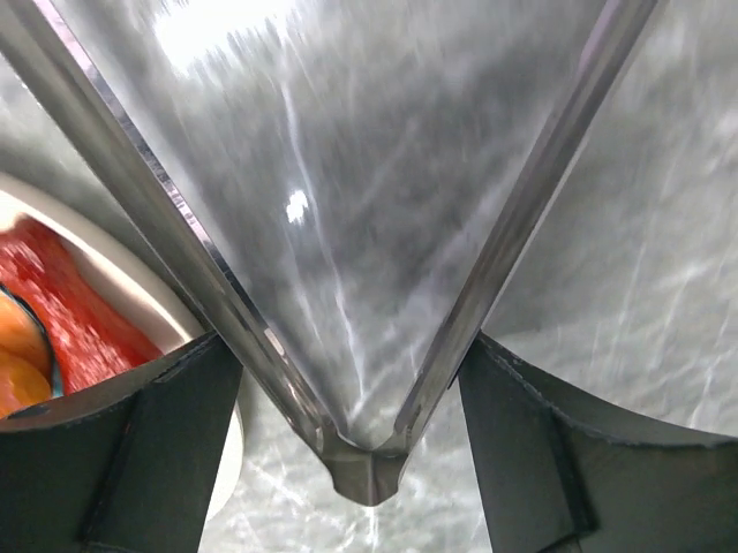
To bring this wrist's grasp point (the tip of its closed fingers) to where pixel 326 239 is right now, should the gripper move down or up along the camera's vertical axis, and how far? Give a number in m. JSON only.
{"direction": "up", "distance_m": 0.030}

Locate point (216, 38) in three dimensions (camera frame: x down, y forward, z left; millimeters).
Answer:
(-56, 104, 35)

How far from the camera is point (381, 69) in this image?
0.106 m

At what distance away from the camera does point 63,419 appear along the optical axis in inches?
2.69

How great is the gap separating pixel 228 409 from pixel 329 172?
0.076 meters

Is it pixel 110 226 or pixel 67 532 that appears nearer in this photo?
pixel 67 532

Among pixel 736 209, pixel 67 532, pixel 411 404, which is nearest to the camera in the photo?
pixel 67 532

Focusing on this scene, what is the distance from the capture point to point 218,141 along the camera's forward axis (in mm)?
118

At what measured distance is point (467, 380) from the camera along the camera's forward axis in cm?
13.7

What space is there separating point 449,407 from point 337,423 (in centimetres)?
4.5

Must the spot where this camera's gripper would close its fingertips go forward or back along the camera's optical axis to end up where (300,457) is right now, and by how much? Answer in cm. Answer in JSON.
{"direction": "forward", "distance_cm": 4.8}

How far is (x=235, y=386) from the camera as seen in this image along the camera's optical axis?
14.2cm

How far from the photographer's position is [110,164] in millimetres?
122

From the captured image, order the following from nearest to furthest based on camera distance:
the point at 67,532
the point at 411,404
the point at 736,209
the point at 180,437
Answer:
the point at 67,532, the point at 180,437, the point at 736,209, the point at 411,404

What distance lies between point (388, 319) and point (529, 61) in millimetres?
84

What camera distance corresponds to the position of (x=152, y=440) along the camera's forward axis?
8.8 centimetres

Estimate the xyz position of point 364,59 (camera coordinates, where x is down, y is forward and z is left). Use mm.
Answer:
(-51, 105, 1)

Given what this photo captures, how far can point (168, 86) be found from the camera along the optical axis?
110 millimetres

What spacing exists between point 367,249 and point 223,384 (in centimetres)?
5.7

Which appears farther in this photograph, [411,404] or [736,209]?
[411,404]

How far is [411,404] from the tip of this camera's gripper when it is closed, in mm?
45

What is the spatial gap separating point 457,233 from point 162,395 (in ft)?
0.282

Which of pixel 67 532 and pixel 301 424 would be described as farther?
pixel 301 424

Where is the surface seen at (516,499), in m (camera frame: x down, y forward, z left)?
(0.045, 0.092, -0.030)

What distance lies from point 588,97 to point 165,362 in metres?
0.118

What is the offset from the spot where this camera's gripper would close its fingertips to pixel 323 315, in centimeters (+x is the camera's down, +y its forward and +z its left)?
(-0.6, 0.0, 0.9)

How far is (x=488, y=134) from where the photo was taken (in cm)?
11.3
